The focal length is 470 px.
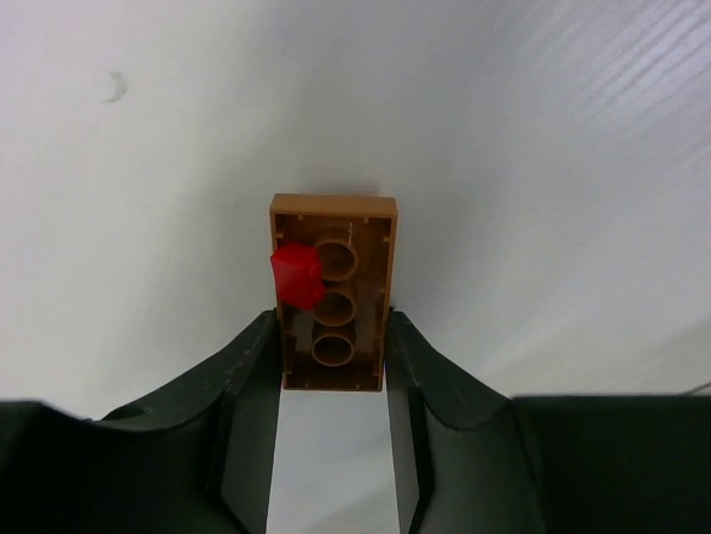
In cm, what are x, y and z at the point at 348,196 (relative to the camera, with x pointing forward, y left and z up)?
(12.4, 0.2, 1.8)

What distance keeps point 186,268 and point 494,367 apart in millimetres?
107

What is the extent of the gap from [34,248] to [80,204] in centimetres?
2.7

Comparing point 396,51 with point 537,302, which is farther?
point 537,302

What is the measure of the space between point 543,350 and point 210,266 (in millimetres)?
111

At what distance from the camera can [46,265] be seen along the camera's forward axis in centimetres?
15.6

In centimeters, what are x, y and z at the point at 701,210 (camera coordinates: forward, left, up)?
(12.4, -9.2, 1.5)

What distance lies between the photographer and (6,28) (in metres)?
0.12

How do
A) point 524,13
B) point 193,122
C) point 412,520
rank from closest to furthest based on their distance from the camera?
point 412,520 → point 524,13 → point 193,122

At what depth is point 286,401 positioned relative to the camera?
0.18 metres

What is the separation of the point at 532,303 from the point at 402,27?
0.289 feet

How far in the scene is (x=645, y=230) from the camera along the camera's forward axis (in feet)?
0.42

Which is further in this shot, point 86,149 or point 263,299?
point 263,299

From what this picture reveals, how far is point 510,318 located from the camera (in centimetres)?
14.9

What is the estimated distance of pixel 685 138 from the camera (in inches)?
4.51

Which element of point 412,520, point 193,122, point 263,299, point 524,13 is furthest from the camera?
point 263,299

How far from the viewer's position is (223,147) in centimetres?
12.8

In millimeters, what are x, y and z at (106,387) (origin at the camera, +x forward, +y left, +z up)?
(187, 99, -48)

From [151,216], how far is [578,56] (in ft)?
0.40

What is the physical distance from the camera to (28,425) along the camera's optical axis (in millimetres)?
38

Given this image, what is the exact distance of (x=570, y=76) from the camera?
4.32 inches

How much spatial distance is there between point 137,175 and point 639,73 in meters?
0.13

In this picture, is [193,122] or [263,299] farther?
[263,299]
